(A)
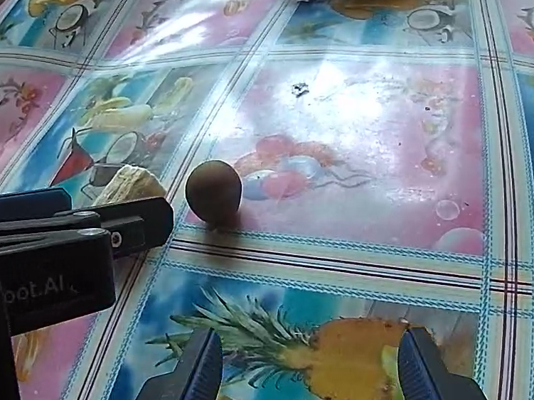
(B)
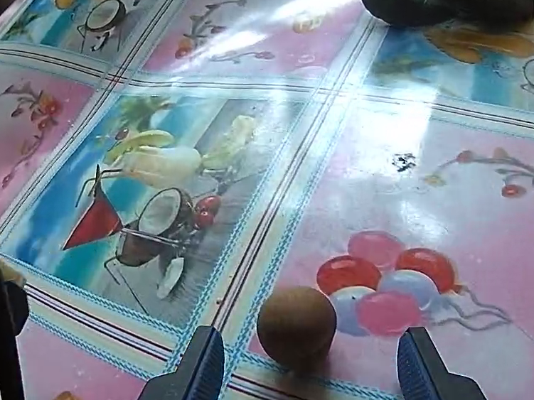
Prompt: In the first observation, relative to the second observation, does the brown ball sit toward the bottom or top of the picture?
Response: top

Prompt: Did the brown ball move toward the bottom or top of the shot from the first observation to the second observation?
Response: bottom

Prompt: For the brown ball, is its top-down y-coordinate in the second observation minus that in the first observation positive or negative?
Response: positive

